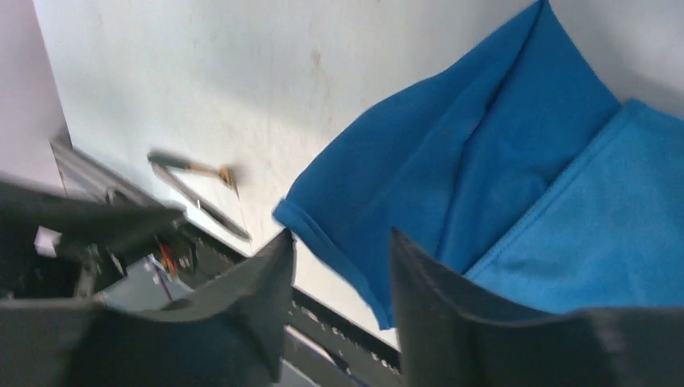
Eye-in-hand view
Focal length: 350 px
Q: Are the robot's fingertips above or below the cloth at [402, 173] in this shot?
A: below
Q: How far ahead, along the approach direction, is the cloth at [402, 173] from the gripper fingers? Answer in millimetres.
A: approximately 52 mm
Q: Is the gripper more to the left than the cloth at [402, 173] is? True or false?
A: true
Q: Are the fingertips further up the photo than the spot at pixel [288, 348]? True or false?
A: true
